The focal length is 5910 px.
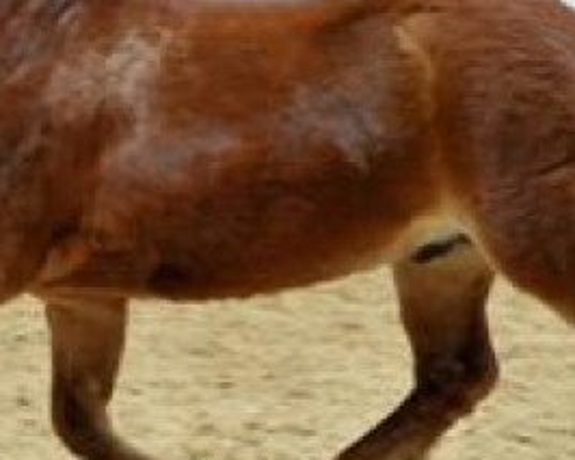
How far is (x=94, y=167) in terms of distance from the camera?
1066 centimetres

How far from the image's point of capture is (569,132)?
33.8ft

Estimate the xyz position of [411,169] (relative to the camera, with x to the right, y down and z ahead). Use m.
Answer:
(0.22, -0.11, 10.42)

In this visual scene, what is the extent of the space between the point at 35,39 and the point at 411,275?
0.95 metres

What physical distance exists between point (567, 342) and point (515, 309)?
2.69 feet

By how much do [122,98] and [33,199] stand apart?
257 millimetres

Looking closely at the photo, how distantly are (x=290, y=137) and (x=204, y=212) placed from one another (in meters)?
0.21

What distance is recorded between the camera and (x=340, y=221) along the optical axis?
34.5 feet

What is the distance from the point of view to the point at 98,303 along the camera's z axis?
446 inches

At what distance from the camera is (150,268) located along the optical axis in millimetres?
10617

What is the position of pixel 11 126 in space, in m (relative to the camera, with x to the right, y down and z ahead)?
(-0.50, -0.19, 10.74)

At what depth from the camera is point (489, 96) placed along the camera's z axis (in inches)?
405

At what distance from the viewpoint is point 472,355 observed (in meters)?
11.4

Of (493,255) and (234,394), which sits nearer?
(493,255)

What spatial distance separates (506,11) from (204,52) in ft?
1.98

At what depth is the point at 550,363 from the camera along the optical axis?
49.3 feet

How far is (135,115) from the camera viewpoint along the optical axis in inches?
420

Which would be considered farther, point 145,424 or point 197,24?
point 145,424

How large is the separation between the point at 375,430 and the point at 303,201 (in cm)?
97

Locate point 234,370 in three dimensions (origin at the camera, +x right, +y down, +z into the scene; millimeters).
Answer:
(-133, 354, 14882)
